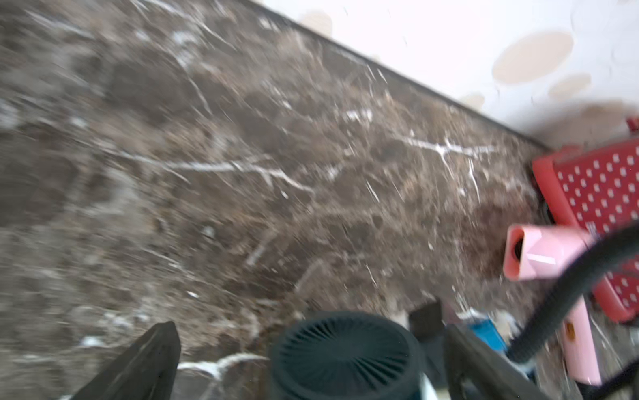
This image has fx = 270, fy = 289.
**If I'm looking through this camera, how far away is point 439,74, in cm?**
47.8 cm

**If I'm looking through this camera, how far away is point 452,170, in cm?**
42.9 cm

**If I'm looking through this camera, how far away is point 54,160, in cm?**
20.4 cm

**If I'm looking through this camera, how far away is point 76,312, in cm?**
19.1 cm

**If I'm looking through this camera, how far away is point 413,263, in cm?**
34.6 cm

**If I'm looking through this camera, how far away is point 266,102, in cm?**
30.7 cm

